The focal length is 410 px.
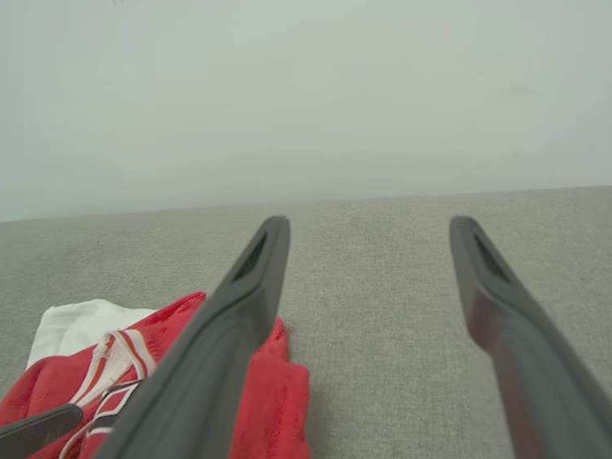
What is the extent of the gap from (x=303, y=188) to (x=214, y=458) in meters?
0.616

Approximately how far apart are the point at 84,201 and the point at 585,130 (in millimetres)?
857

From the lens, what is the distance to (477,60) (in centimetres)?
50.9

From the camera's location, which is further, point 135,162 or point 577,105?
point 135,162

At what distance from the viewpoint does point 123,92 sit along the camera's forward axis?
2.137ft

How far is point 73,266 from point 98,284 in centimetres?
6.4

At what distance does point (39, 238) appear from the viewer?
21.00 inches

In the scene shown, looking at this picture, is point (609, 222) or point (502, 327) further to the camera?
point (609, 222)

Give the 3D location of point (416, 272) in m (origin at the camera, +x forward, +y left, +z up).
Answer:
(0.325, -0.091, -0.035)

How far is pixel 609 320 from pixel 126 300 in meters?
0.379

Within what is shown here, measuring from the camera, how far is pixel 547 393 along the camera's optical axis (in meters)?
0.059

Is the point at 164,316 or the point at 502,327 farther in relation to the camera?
the point at 164,316

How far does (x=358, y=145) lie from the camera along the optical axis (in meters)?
0.613

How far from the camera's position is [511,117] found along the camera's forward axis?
53.8cm

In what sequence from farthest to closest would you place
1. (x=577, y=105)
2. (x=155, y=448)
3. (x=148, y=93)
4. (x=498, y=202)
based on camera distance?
(x=148, y=93), (x=577, y=105), (x=498, y=202), (x=155, y=448)

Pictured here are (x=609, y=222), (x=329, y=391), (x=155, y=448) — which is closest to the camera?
(x=155, y=448)

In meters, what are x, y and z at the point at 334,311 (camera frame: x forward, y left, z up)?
(0.306, -0.022, -0.061)

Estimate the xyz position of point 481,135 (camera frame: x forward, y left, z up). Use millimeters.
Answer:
(562, -261, 141)

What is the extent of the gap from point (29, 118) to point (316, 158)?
490 mm

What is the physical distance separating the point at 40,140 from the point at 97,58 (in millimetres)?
204

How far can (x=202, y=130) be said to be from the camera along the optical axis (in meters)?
0.657

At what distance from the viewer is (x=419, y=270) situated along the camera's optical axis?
0.326 m

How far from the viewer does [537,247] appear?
325mm
